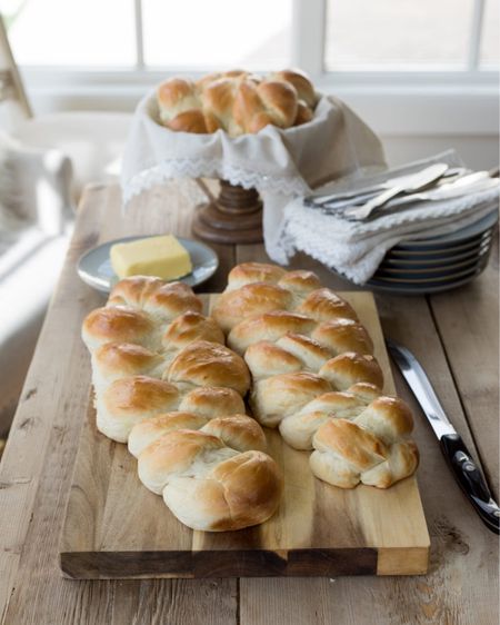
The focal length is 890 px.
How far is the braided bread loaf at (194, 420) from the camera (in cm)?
97.7
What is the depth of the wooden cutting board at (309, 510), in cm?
87.6
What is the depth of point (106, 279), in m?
1.479
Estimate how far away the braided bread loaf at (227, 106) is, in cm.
154.5
